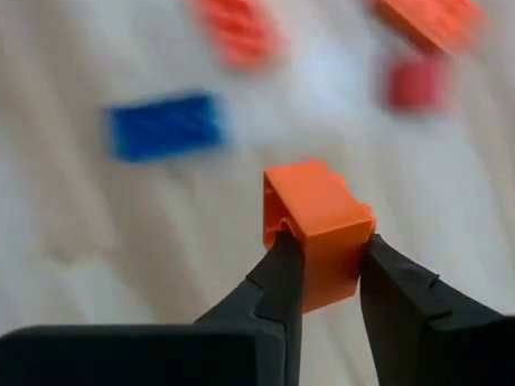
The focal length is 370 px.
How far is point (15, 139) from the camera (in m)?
0.233
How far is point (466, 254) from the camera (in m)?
0.243
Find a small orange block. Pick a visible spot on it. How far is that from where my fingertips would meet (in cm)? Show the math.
Where the fingertips would meet: pixel (332, 248), depth ≈ 10.9 cm
Small orange block: pixel (311, 207), depth ≈ 9.9 cm
Ahead = object depth - fingertip depth = 9.9 - 10.9 = -1.0 cm
Right of the fingertips ≈ -0.7 cm
Down from the fingertips ≈ -1.3 cm
Distance = sqrt(ahead^2 + right^2 + down^2) = sqrt((-1.0)^2 + (-0.7)^2 + (-1.3)^2) = 1.8 cm
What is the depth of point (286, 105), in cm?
23.2
